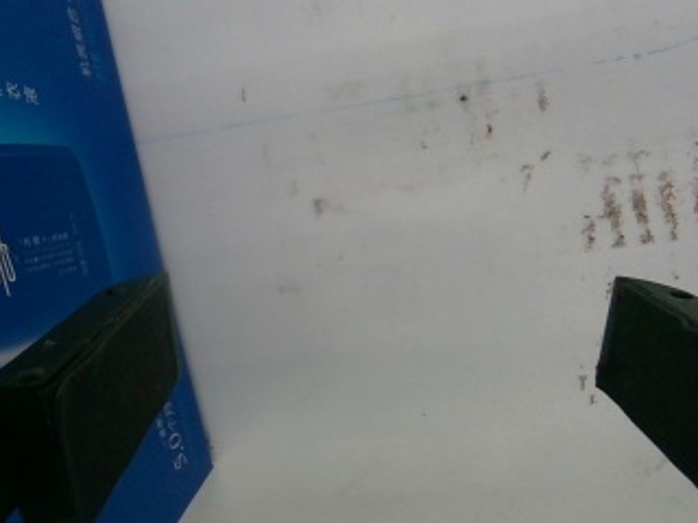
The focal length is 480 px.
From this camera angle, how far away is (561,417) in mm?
222

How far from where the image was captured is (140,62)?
0.681 ft

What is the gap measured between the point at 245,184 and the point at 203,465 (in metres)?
0.139

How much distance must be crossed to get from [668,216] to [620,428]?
99mm

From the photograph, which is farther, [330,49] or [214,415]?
[214,415]

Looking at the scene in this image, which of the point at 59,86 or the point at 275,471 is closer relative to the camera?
the point at 59,86

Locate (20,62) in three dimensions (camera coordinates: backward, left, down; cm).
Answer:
(-14.9, 10.6, -6.4)

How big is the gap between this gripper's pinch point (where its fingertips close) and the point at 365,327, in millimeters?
111

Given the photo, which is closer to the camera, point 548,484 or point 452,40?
point 452,40

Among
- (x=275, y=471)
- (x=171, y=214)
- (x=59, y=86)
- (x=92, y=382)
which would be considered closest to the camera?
(x=92, y=382)

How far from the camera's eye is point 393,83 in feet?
0.660

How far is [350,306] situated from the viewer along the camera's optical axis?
22.1 centimetres

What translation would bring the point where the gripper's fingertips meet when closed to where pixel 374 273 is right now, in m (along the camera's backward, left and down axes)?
(-0.103, -0.004, -0.002)

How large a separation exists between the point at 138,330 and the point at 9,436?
26 millimetres

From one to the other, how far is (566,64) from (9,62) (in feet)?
0.661

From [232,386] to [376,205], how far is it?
114 mm

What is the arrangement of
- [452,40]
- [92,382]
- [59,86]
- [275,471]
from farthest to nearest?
[275,471], [452,40], [59,86], [92,382]

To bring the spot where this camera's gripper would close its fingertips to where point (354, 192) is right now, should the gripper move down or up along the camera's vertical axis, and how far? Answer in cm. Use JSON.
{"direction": "up", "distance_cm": 3.8}

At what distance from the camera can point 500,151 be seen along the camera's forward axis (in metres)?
0.203

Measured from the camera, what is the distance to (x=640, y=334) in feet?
0.273

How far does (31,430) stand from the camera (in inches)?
2.34

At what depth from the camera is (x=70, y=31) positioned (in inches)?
7.00

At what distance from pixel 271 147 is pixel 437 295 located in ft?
0.328

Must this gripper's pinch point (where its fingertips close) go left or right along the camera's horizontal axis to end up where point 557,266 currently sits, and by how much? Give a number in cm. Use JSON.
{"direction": "right", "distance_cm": 8.4}

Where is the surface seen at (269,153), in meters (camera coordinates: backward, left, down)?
(-0.211, 0.036, -0.048)

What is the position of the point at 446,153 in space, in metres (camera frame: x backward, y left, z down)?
(-0.205, -0.041, -0.046)

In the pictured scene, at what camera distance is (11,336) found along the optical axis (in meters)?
0.129
